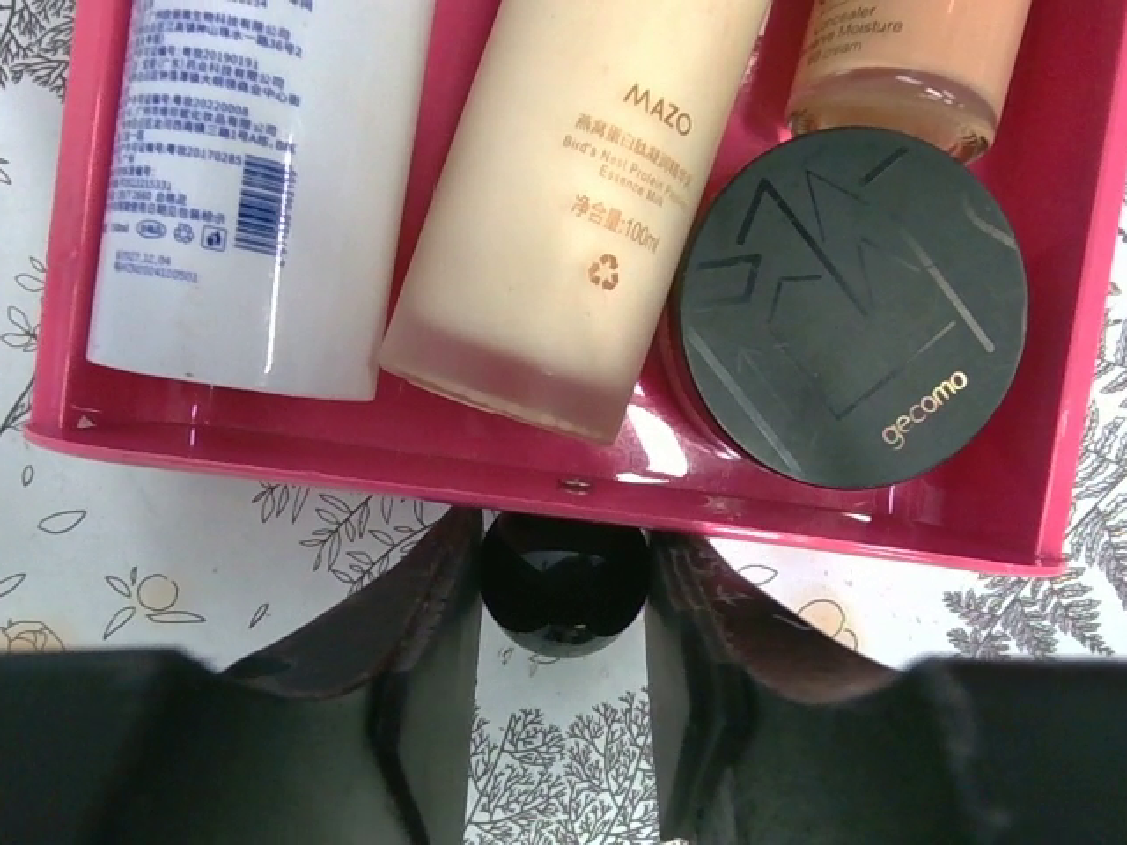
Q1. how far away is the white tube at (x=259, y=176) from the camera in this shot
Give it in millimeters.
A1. 105 mm

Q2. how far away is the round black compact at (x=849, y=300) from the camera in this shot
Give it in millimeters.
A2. 128 mm

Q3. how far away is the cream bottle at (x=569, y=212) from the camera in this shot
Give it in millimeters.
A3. 112 mm

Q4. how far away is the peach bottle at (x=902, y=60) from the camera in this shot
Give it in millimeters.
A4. 124 mm

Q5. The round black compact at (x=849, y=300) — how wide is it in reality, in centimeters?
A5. 6.2 cm

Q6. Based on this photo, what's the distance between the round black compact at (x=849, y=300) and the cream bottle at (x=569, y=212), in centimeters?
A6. 5.1 cm

